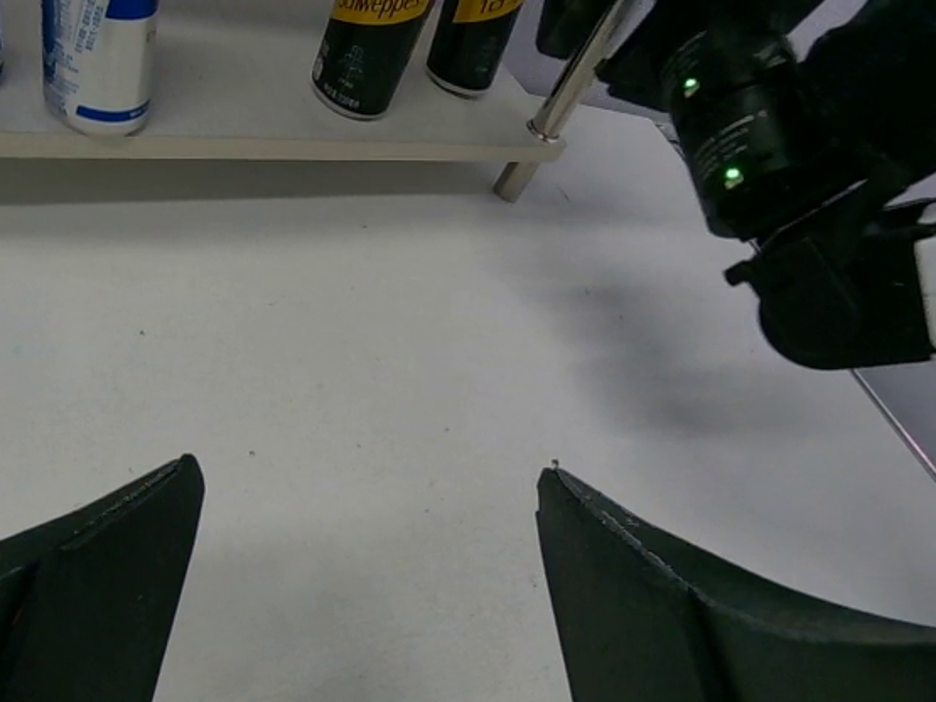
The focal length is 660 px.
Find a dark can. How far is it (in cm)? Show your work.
Location: (476, 24)
Endpoints: (439, 24), (504, 48)
Size in pixels = √((504 − 439)² + (48 − 24)²) = 69 px
Actual size ≈ 5.2 cm
Depth = focal length × actual size ÷ size in pixels = 660 × 5.2 ÷ 69 = 49.7 cm
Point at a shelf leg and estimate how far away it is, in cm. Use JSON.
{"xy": [577, 76], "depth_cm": 50.0}
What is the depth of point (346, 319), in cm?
43.3
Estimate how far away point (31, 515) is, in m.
0.295
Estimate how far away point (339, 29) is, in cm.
40.8
